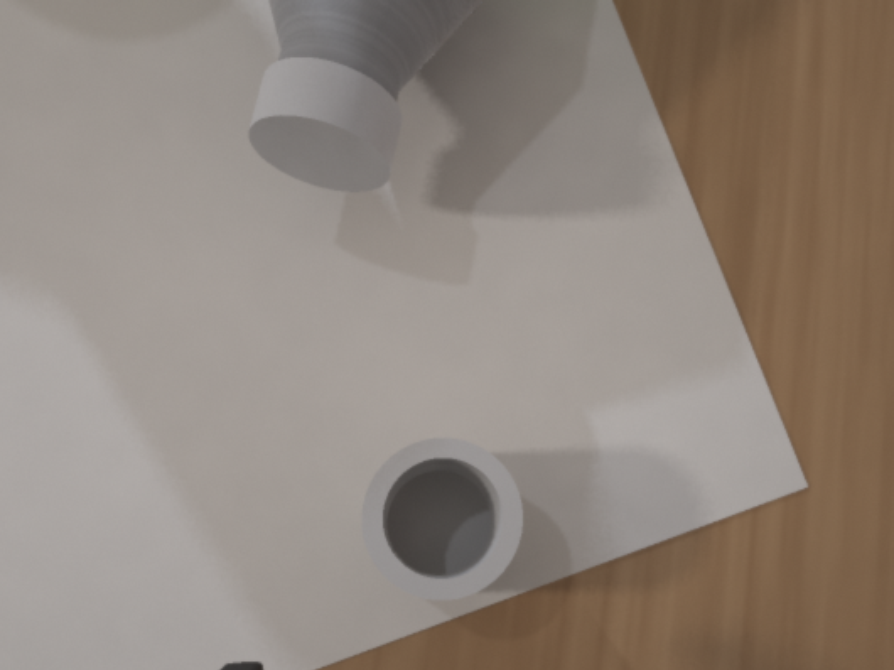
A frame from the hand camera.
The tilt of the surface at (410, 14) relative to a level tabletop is 56 degrees.
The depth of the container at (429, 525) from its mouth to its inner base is 2.6 centimetres.
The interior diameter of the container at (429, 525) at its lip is 2.4 centimetres.
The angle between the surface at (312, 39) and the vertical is 71 degrees.
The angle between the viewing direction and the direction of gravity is 16 degrees.
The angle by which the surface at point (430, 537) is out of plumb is 90 degrees.
